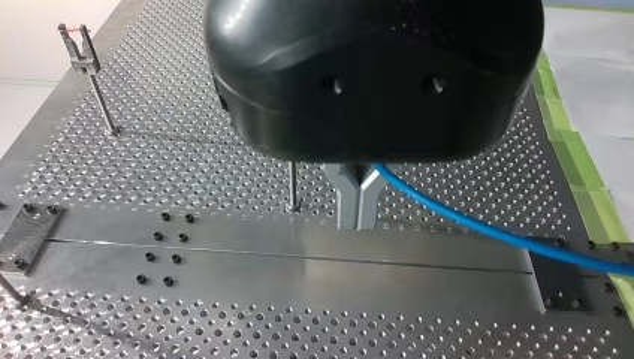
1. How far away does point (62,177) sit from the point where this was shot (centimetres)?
61.6 cm
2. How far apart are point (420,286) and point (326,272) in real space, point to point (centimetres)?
10.8 cm
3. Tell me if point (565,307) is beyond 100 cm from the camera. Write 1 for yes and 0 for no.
0
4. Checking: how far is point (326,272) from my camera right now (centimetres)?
52.5 cm
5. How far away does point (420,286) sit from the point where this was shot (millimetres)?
518 mm
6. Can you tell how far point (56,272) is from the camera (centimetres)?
51.7 cm
